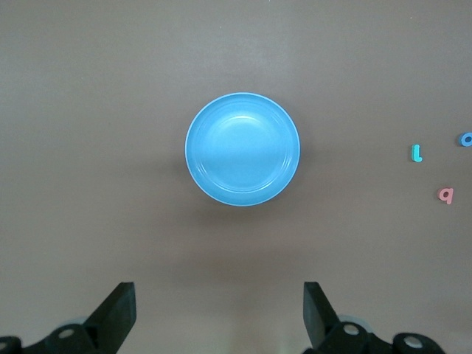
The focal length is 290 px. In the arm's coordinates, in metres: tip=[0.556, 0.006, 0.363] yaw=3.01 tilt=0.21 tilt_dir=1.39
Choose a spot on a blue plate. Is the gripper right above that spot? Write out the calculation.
Blue plate: at (243, 141)
Spot straight below the gripper: (234, 156)
Gap right in the image ≈ 0.017 m
Gap up in the image ≈ 0.025 m
Image right, in the arm's axes = (cos(yaw), sin(yaw)) = (cos(3.01), sin(3.01)) = (-0.991, 0.131)
Image up, in the arm's axes = (-sin(yaw), cos(yaw)) = (-0.131, -0.991)
Move = gap right · image right + gap up · image up = 0.017 · (-0.991, 0.131) + 0.025 · (-0.131, -0.991) = (-0.020, -0.023) m
New position = tip + move = (0.556, 0.006) + (-0.020, -0.023) = (0.536, -0.017) m
Length of the move = √((-0.020)² + (-0.023)²) = 0.030 m
Lined up (within 0.02 m)? 0.030 ≥ 0.02, so no
